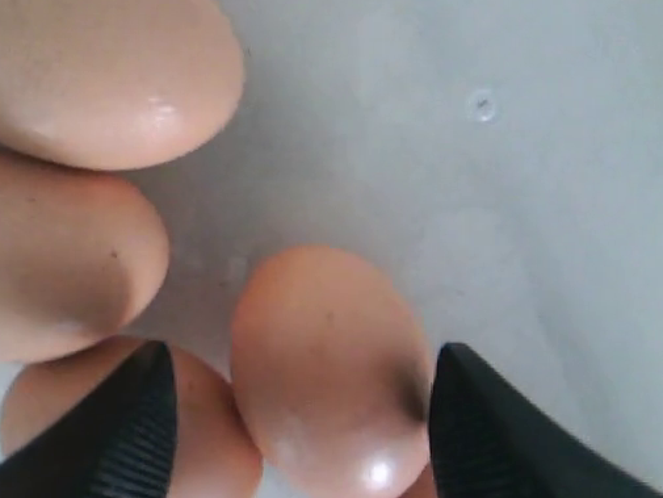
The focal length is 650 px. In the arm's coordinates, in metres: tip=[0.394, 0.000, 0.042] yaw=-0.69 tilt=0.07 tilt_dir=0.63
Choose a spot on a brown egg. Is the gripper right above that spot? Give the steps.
Brown egg: pixel (330, 364)
Where the gripper would land: (300, 390)
Offset right in the picture ≈ 0.005 m
Offset up in the picture ≈ 0.004 m
Picture right, in the arm's axes = (cos(yaw), sin(yaw)) = (cos(-0.69), sin(-0.69)) = (0.771, -0.637)
Picture up, in the arm's axes = (-sin(yaw), cos(yaw)) = (0.637, 0.771)
Move = offset right × picture right + offset up × picture up = 0.005 × (0.771, -0.637) + 0.004 × (0.637, 0.771) = (0.006, 0.000) m
Target = tip + move = (0.394, 0.000) + (0.006, 0.000) = (0.400, 0.000) m
Distance to move = √(0.006² + 0.000²) = 0.006 m
Lined up (within 0.02 m)? 0.006 < 0.02, so yes
